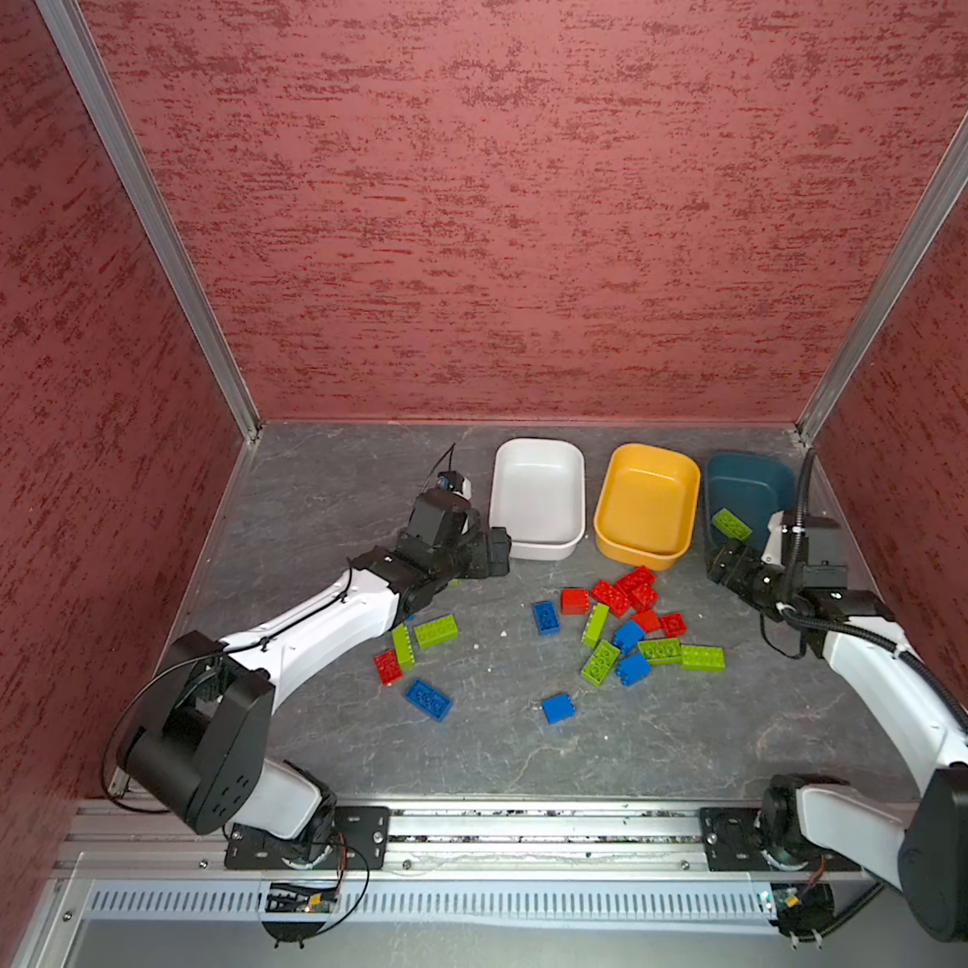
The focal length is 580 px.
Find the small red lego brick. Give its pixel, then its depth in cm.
(386, 665), 89.1 cm
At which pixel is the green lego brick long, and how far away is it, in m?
(429, 635), 0.923 m
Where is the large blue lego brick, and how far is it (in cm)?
(429, 701), 85.9 cm
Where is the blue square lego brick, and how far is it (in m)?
(558, 707), 0.870 m
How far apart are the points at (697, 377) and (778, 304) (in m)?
0.20
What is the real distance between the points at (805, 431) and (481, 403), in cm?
70.2
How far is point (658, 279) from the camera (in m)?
1.00
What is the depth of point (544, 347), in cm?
111.5
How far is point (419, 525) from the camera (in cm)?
67.8
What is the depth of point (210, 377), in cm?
113.4
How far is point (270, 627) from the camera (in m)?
0.51
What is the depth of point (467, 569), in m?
0.80
